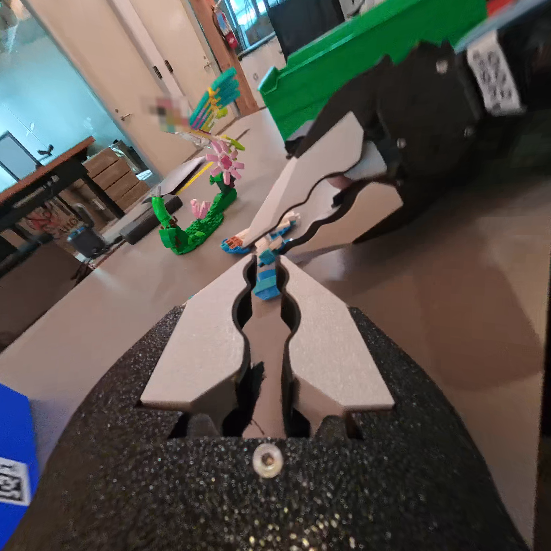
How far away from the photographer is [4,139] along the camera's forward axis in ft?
5.734

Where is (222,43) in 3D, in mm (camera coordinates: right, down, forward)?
(-626, -2668, 3026)

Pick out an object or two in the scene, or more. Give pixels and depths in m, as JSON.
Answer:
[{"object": "pink flower", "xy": [199, 208], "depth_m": 0.358}, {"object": "teal feathered brick build", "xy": [219, 98], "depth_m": 0.317}, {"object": "grey table", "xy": [421, 292], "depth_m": 0.173}, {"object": "green bin", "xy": [356, 61], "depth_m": 0.371}]

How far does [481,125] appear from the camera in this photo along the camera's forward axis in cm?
16.3

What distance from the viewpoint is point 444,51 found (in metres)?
0.150

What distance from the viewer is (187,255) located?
1.155 feet

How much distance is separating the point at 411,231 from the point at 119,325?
0.325 m

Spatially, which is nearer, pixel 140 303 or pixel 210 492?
pixel 210 492

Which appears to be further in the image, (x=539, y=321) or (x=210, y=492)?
(x=539, y=321)

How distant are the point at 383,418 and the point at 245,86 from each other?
13.486ft

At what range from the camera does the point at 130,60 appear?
3.529 meters

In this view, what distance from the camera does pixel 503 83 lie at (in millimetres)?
134

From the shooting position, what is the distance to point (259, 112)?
0.829m

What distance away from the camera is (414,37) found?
34.9cm

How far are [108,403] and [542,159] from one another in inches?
11.89

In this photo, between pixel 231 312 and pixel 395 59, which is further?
pixel 395 59

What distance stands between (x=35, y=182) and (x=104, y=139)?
2.734 m

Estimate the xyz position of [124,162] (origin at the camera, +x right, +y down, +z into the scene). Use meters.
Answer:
(-2.181, -1.602, 3.631)
